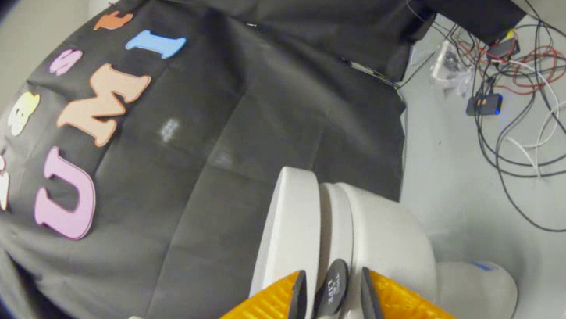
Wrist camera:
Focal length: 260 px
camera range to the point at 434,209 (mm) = 601
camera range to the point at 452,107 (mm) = 659
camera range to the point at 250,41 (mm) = 1055
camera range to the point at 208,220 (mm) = 733
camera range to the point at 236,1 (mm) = 1014
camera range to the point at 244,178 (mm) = 813
